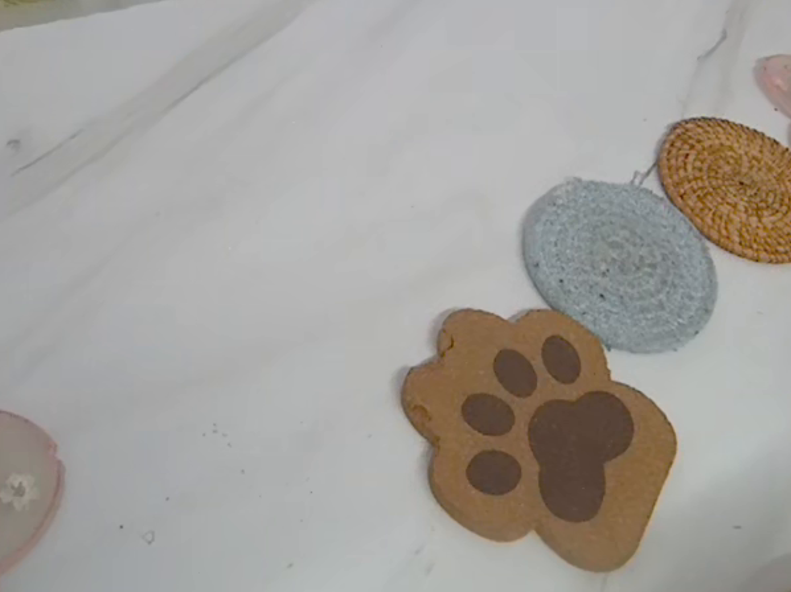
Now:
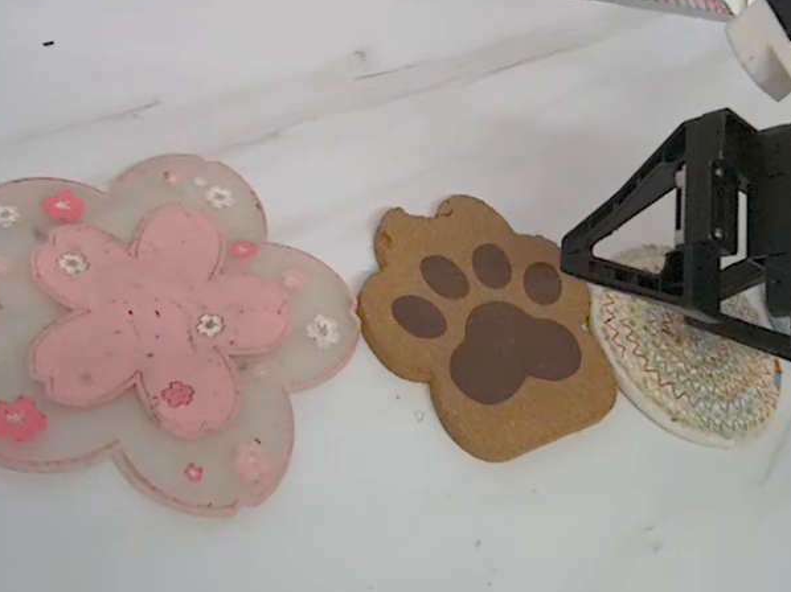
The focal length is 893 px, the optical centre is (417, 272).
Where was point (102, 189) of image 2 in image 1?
out of view
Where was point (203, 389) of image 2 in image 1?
out of view
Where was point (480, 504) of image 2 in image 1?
out of view
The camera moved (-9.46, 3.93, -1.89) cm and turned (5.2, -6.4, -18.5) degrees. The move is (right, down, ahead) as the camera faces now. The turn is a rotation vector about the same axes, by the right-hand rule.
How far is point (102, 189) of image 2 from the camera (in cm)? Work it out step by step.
Match in image 1: out of view, so can't triangulate
Depth ≈ 36.9 cm
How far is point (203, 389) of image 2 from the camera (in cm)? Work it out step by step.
Match in image 1: out of view, so can't triangulate
Depth ≈ 33.2 cm
